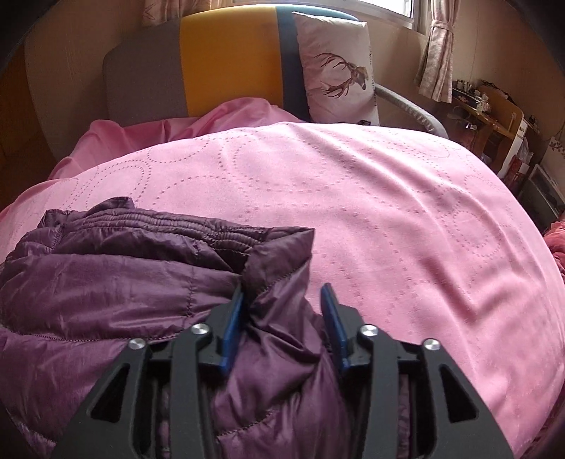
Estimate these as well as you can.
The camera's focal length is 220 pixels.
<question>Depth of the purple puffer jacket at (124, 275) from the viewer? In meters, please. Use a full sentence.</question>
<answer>The camera depth at the purple puffer jacket at (124, 275) is 0.125 m.</answer>
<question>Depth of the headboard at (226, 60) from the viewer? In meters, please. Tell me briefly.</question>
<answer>The camera depth at the headboard at (226, 60) is 0.588 m.</answer>
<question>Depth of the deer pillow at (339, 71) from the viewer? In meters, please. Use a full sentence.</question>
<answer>The camera depth at the deer pillow at (339, 71) is 0.585 m.</answer>
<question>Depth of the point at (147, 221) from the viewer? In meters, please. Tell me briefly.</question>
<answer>The camera depth at the point at (147, 221) is 0.146 m.</answer>
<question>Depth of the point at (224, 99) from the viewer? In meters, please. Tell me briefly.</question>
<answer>The camera depth at the point at (224, 99) is 0.687 m.</answer>
